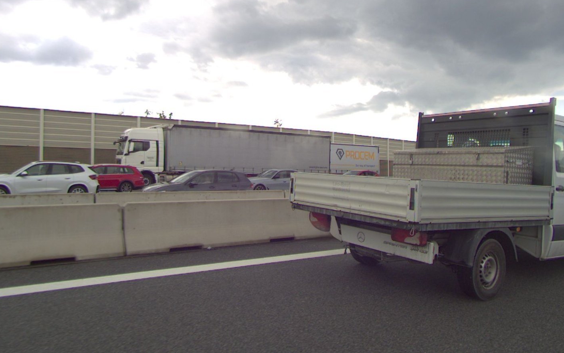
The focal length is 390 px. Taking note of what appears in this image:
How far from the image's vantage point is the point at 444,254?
4710mm

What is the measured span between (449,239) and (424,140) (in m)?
1.19

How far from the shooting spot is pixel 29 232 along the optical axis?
543cm

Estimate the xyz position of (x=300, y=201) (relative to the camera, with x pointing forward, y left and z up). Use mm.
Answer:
(3141, -144, -190)

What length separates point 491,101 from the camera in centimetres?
504

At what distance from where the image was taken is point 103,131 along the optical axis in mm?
33964

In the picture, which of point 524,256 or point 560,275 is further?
point 560,275

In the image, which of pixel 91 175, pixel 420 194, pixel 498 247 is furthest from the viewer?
pixel 91 175

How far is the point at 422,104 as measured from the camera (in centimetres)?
480

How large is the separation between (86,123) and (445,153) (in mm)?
34498

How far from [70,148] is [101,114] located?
12.9 feet

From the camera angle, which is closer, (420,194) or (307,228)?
(307,228)

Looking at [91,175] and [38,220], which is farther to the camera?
[91,175]

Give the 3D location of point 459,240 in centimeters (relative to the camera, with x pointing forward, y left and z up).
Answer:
(458, -196, -68)

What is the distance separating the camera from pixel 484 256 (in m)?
4.87

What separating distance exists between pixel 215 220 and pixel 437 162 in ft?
9.43

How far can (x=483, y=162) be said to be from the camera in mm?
4840

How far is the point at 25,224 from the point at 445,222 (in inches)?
215

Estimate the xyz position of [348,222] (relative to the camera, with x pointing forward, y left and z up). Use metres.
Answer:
(3.45, -0.56, -0.38)

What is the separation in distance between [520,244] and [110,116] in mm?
34878

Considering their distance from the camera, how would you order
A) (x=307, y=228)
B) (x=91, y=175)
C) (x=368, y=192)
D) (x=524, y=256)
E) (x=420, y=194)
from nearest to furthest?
1. (x=307, y=228)
2. (x=368, y=192)
3. (x=420, y=194)
4. (x=524, y=256)
5. (x=91, y=175)

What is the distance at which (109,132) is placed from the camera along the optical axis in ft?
112

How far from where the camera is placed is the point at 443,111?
15.2 feet
